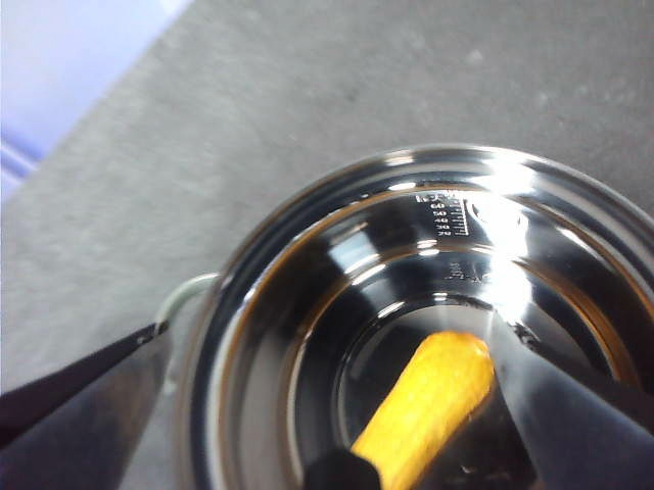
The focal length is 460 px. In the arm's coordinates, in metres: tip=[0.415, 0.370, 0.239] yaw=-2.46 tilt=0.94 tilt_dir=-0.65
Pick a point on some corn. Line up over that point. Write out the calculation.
Corn: at (433, 404)
Spot straight below the gripper: (405, 413)
Offset right in the image ≈ 0.015 m
Offset up in the image ≈ 0.003 m
Image right, in the arm's axes = (cos(yaw), sin(yaw)) = (cos(-2.46), sin(-2.46)) = (-0.777, -0.630)
Image up, in the arm's axes = (-sin(yaw), cos(yaw)) = (0.630, -0.777)
Move = offset right · image right + offset up · image up = 0.015 · (-0.777, -0.630) + 0.003 · (0.630, -0.777) = (-0.010, -0.012) m
New position = tip + move = (0.415, 0.370) + (-0.010, -0.012) = (0.405, 0.358) m
Distance to move = √((-0.010)² + (-0.012)²) = 0.016 m
Lined up to begin with (within 0.02 m)? 0.016 < 0.02, so yes
